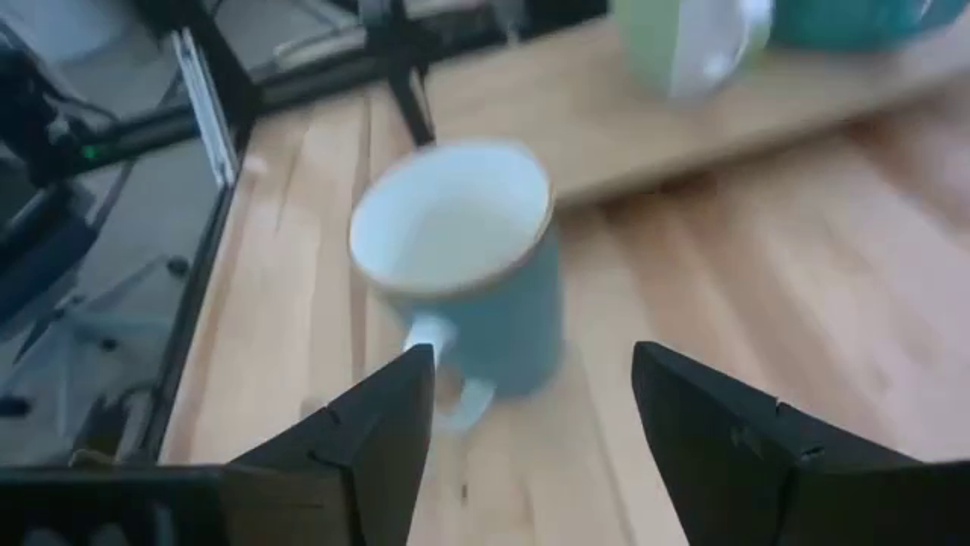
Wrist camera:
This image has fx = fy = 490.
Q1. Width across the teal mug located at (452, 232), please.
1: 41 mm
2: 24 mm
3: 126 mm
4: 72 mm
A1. 4

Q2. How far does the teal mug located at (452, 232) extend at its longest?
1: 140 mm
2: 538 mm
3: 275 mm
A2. 1

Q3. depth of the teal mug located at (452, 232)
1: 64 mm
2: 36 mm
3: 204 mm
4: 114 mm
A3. 3

